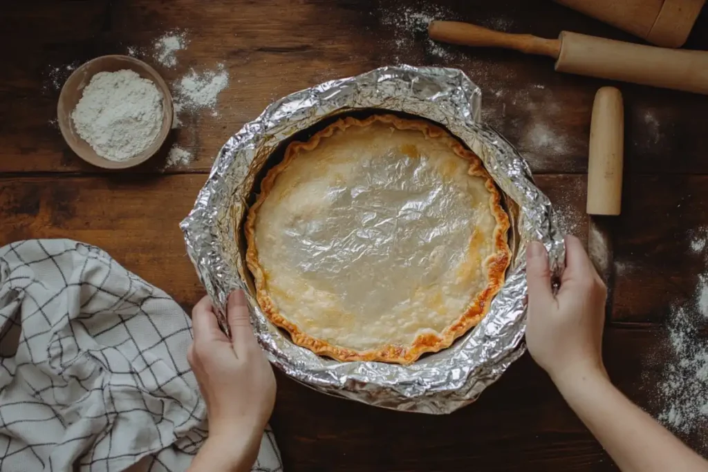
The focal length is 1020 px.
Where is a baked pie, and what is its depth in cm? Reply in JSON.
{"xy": [377, 240], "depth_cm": 94.8}
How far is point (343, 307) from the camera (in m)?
0.940
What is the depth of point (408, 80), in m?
0.889
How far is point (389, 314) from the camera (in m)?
0.938
